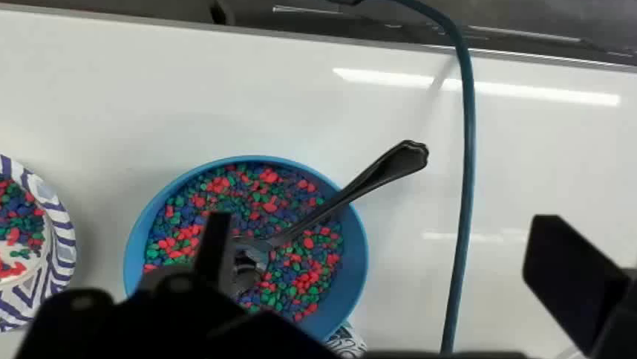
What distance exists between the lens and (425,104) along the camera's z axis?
441 mm

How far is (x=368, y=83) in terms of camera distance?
0.424m

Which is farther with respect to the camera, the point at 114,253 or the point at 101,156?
the point at 114,253

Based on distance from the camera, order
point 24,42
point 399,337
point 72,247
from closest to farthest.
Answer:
point 24,42 → point 72,247 → point 399,337

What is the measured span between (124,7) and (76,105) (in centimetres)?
83.7

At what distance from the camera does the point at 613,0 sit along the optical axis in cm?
140.7

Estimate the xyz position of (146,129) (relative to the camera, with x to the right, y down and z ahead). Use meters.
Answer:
(-0.128, -0.037, 0.397)

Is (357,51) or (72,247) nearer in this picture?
(72,247)

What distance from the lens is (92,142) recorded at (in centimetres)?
39.1

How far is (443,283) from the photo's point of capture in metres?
0.513

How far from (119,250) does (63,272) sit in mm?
50

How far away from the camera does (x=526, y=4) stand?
1.355m

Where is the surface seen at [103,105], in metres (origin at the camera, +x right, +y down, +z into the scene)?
(-0.156, -0.053, 0.384)

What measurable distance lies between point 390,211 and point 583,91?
0.186 meters

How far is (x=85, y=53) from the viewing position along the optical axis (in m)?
0.369

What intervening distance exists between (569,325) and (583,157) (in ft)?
1.293

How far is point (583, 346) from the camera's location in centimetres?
13.5

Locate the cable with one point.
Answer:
(469, 136)
